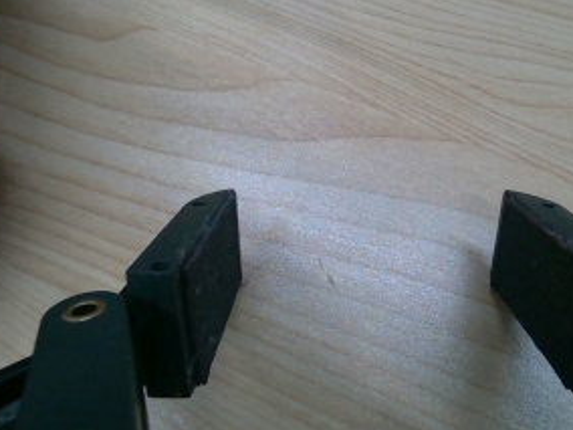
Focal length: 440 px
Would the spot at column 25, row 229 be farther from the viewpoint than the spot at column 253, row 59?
No.
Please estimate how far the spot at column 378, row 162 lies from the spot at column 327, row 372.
About 0.058 metres.
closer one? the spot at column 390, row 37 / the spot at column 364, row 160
The spot at column 364, row 160.
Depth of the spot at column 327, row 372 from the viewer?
About 0.097 metres.
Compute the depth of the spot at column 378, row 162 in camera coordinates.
About 0.122 metres.
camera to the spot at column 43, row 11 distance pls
About 0.162 metres.
